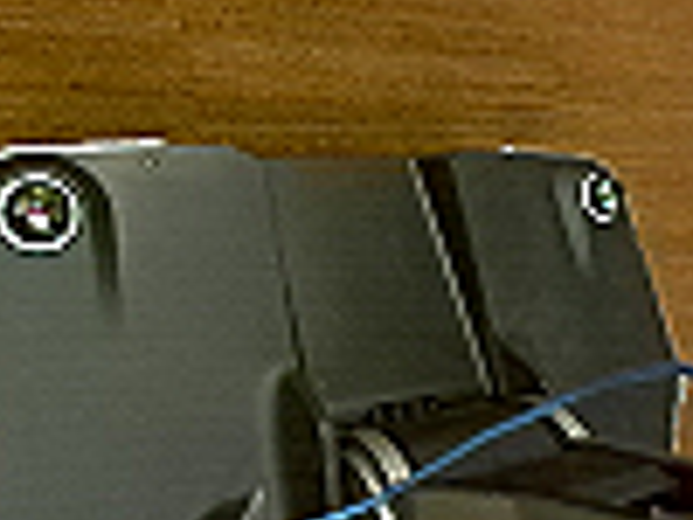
How far is pixel (315, 343) away from pixel (252, 516) (meters)? A rough figure will do. Tell me briefly. Answer: Best guess: 0.14 meters.
How far into the scene is pixel (523, 156), counting from the camera (meters)? A rough figure will do. Answer in a sentence. Answer: Pixel (523, 156) sits about 0.66 meters away.
State how much farther from the camera pixel (557, 176) is than pixel (252, 516). In meters, please. A rough figure will do. Tell me briefly. Answer: by 0.22 meters
Looking at this photo, is pixel (315, 343) farther from the camera than pixel (93, 412)? Answer: Yep
How far is pixel (523, 156) away from pixel (169, 440) (meters)? A rough figure will do. Tell me briefly. Answer: Roughly 0.44 meters.
Let me know the depth of pixel (169, 440). In meters, please. A rough figure will do. Tell me briefly. Answer: About 0.44 meters.
What depth does the camera see pixel (190, 468) at (meters)? A rough figure will do. Answer in a sentence. Answer: I'd say 0.44 meters.
